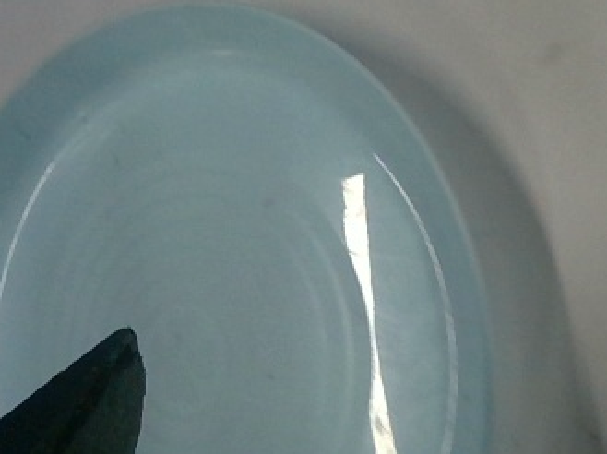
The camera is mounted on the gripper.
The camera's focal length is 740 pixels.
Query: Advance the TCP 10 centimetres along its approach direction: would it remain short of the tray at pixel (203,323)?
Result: no
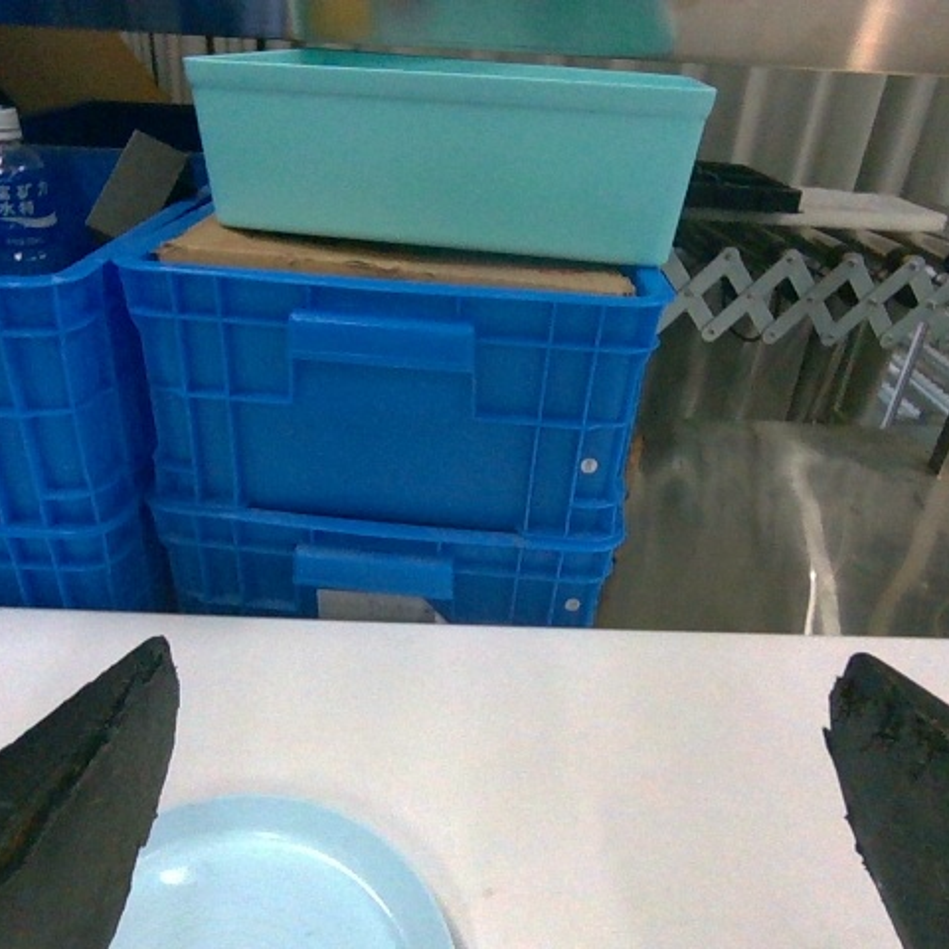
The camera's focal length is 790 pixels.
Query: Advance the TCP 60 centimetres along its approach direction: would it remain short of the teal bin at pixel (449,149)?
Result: no
